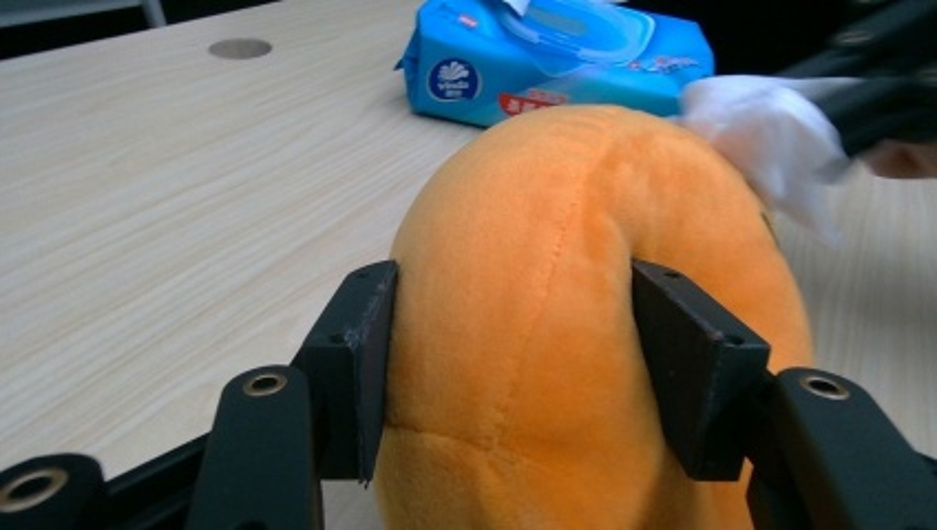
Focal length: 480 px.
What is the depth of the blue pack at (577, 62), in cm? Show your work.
Physical size ≈ 20.0 cm
Endpoints: (401, 62), (712, 62)
Size in the image = 712 − 401 = 311 px
Depth = focal length × physical size / size in the image = 480 × 20.0 / 311 = 30.9 cm
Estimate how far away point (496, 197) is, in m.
0.09
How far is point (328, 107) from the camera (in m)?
0.34
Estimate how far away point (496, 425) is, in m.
0.08
